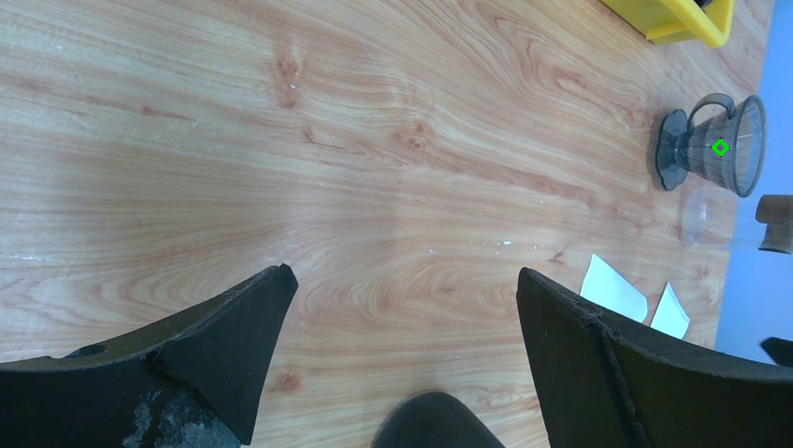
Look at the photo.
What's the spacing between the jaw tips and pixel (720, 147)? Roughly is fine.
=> Close to 424mm.
